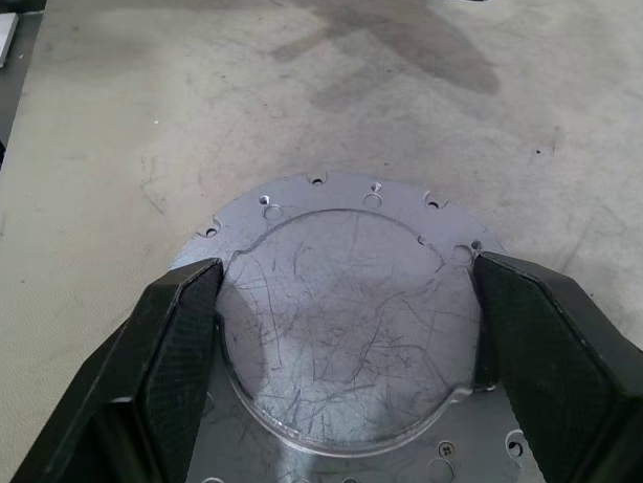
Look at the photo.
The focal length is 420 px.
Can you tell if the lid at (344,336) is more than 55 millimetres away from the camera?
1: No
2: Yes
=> 2
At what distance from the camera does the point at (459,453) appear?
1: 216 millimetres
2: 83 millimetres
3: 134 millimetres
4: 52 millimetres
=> 2
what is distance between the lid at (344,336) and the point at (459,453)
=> 33 millimetres
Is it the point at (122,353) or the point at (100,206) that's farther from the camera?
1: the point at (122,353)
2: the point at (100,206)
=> 2
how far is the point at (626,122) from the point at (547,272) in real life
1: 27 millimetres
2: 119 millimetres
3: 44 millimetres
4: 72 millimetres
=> 2
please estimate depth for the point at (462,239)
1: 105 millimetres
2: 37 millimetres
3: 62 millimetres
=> 1
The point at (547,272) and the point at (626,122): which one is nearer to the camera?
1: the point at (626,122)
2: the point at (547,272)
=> 2
